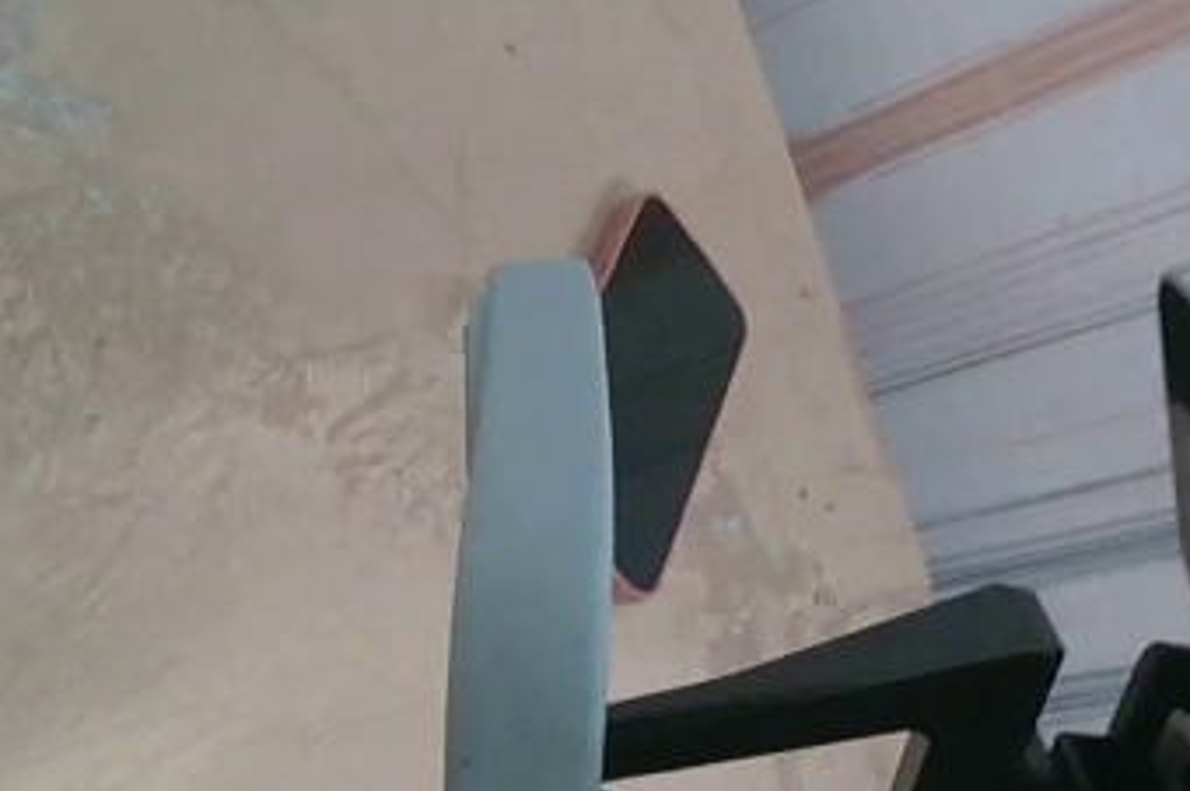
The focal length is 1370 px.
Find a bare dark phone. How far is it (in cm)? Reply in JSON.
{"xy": [673, 316], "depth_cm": 49.3}
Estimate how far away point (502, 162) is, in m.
0.45
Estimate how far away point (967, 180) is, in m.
0.65
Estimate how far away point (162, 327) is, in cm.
33.2
